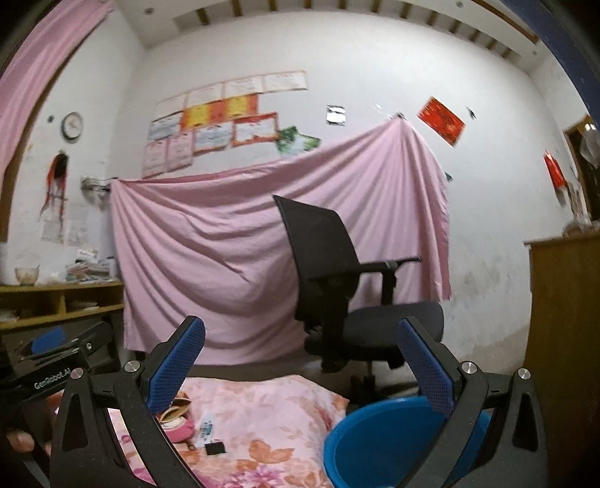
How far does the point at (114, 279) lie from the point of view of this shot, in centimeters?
105.6
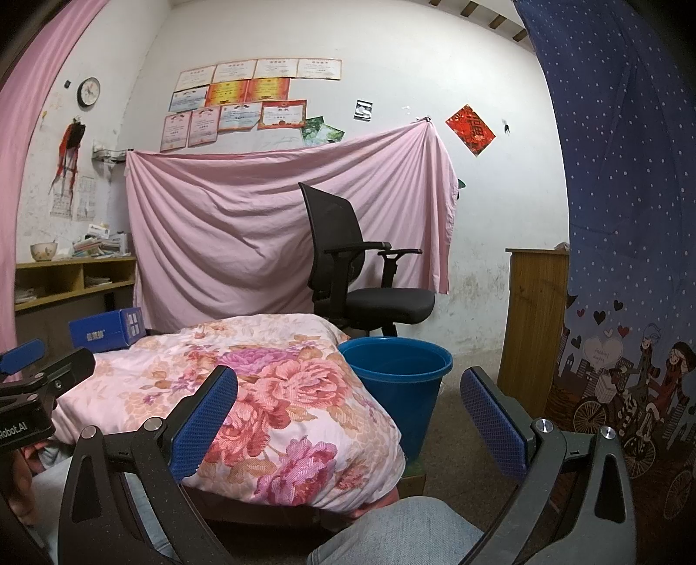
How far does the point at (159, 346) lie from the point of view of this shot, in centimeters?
45.0
